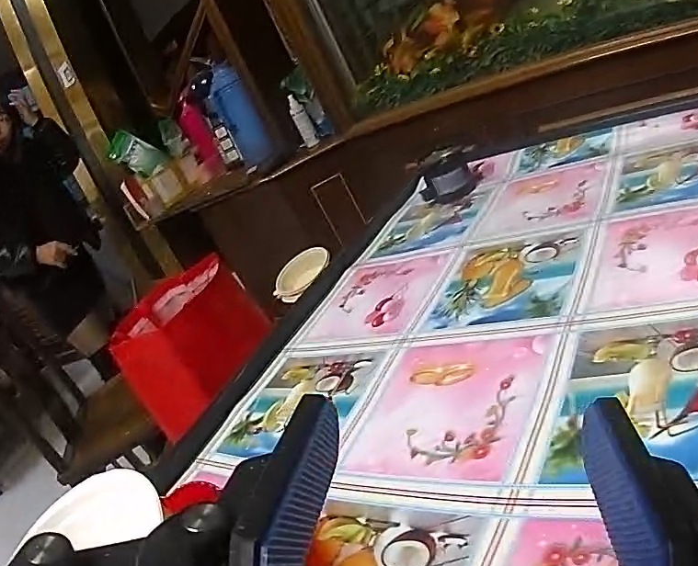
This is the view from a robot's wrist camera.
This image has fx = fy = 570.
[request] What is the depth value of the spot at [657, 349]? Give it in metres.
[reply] 0.31 metres
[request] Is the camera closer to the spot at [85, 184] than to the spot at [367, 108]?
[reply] nope
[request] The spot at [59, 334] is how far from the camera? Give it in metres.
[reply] 1.76 metres
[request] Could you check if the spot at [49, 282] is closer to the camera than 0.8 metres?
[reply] nope
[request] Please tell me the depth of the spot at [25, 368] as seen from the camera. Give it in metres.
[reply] 1.35 metres
